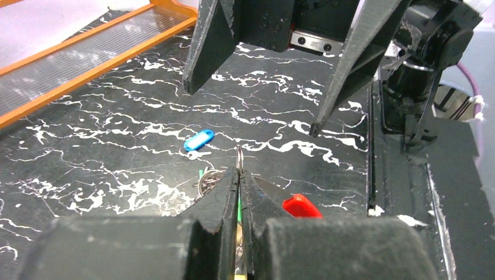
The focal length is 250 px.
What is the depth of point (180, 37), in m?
0.586
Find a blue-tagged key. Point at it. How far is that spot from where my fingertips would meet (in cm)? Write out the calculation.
Where the fingertips would meet: pixel (238, 172), depth ≈ 14.9 cm
Blue-tagged key: pixel (198, 140), depth ≈ 36.4 cm
Ahead = object depth − fingertip depth = 36.4 − 14.9 = 21.5 cm
Right of the fingertips ≈ -6.1 cm
Down from the fingertips ≈ -2.1 cm
Distance = √(ahead² + right² + down²) = √(21.5² + (-6.1)² + (-2.1)²) = 22.4 cm
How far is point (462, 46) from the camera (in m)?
0.307
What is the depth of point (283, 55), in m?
0.507
